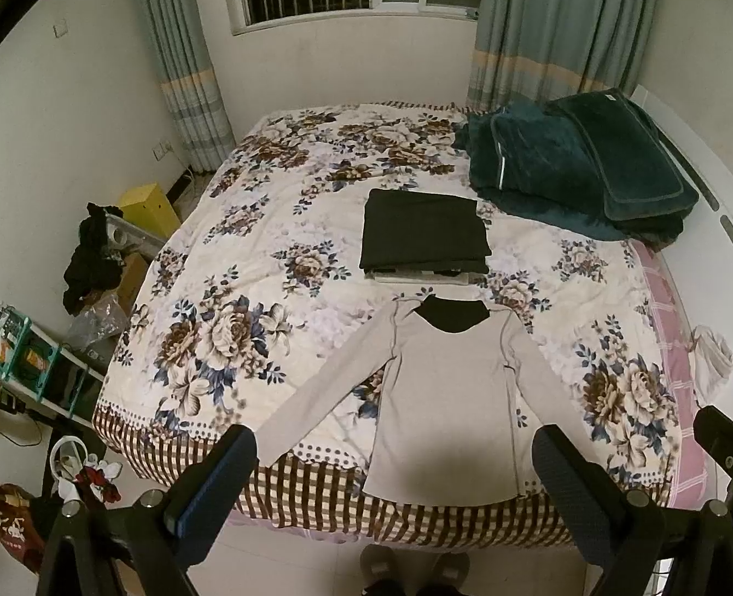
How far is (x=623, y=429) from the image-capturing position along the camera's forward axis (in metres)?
0.604

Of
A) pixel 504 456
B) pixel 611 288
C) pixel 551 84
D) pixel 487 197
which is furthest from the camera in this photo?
pixel 551 84

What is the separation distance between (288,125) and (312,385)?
1.290 metres

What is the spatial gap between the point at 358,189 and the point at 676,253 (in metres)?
1.223

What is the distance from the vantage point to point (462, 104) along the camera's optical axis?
161.3 centimetres

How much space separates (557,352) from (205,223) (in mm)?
1189

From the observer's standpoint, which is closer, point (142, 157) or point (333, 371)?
point (333, 371)

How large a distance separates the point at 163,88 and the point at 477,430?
244.7cm

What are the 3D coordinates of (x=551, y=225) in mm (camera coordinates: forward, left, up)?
(984, -608, 254)

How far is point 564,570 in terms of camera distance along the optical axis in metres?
0.731

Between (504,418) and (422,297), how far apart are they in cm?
36.8

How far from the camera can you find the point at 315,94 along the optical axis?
5.724 feet

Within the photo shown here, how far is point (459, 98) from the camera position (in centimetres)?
159.4

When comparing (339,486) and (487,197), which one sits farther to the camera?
(487,197)

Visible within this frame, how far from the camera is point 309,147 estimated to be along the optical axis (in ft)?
4.257

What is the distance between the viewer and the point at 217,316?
859 mm

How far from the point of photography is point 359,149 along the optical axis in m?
1.258

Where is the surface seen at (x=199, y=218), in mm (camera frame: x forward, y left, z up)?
(1120, 620, 304)

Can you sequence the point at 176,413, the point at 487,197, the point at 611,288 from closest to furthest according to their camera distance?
the point at 176,413, the point at 611,288, the point at 487,197

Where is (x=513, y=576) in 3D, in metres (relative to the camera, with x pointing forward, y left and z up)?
(0.753, -0.481, -0.924)

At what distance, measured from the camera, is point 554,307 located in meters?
0.821

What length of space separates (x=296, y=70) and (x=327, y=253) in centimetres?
141.8
